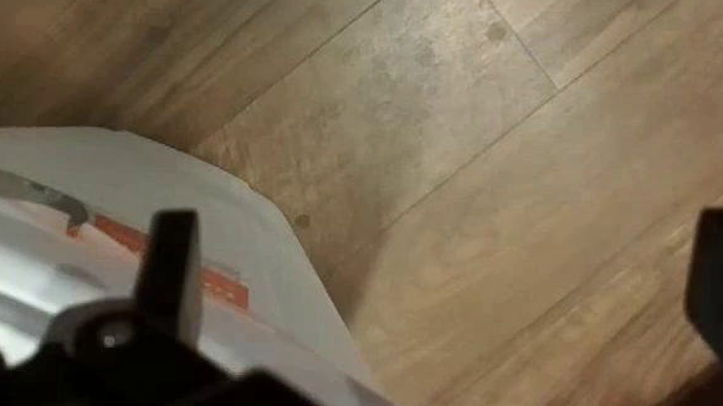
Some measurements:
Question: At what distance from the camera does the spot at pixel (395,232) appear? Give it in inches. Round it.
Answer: 30 in.

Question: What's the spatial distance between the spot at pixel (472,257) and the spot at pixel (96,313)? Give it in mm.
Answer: 674 mm.

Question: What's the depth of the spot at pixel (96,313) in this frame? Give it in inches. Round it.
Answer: 5 in.

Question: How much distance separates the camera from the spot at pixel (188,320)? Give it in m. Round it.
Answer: 0.13 m.

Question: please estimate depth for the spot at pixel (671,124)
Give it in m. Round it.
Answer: 0.78 m.

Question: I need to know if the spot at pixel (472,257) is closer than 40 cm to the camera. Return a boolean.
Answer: False

